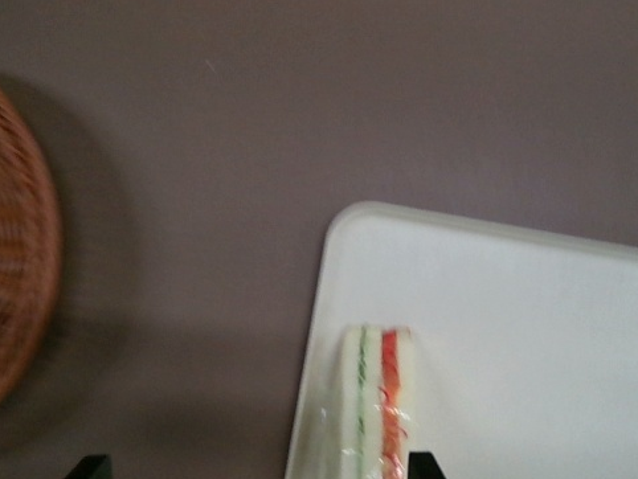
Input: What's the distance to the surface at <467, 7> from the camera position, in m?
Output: The camera is 0.400m from the surface at <467, 7>.
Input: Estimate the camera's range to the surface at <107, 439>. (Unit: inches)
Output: The camera is 14.8in from the surface at <107, 439>.
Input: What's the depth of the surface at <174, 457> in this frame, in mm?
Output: Approximately 377mm.
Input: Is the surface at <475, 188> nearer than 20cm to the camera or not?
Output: Nope
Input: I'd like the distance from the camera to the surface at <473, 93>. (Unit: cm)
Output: Roughly 39.5cm.
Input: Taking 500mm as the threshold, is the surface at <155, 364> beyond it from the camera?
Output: Nope
